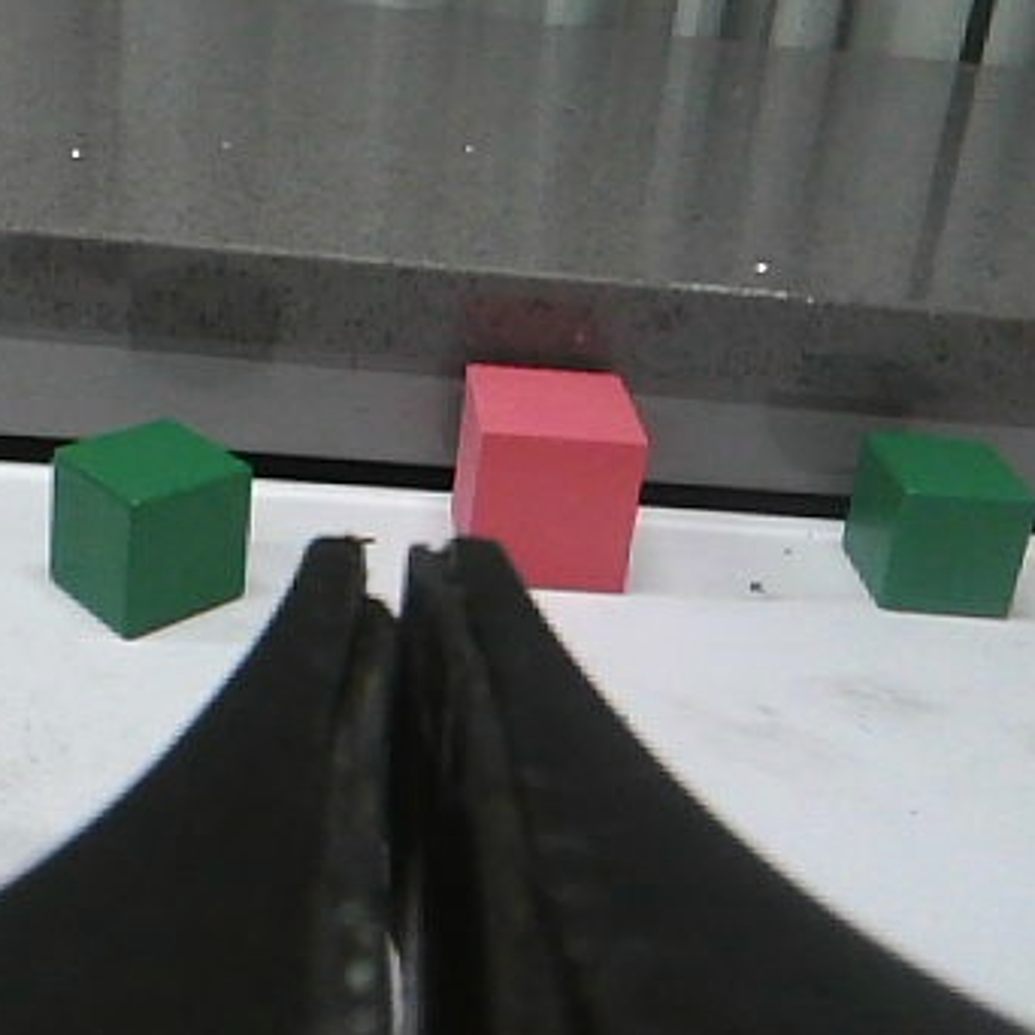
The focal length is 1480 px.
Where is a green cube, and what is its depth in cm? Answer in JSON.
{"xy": [152, 497], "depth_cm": 46.5}
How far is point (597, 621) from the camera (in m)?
0.52
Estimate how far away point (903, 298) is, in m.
0.58
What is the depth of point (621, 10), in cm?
119.2
